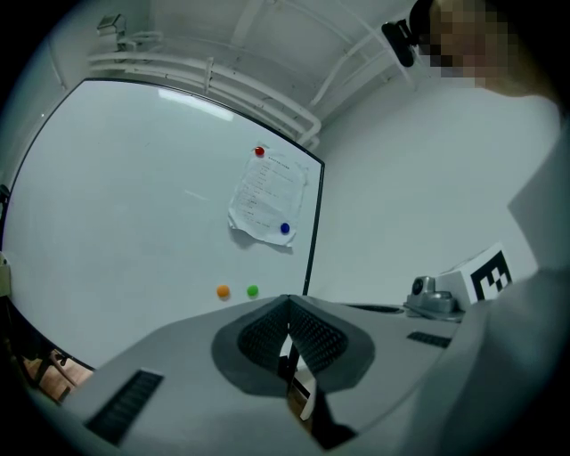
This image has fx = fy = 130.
pixel [263, 116] z distance from camera - 130.2 cm
depth to pixel [252, 189] - 35.5 cm
nearest to cam (pixel [313, 155]|pixel [320, 267]) - pixel [313, 155]
depth to pixel [236, 153] - 34.1 cm
pixel [245, 265] distance from lens - 32.3 cm
pixel [269, 197] range from camera - 38.1 cm
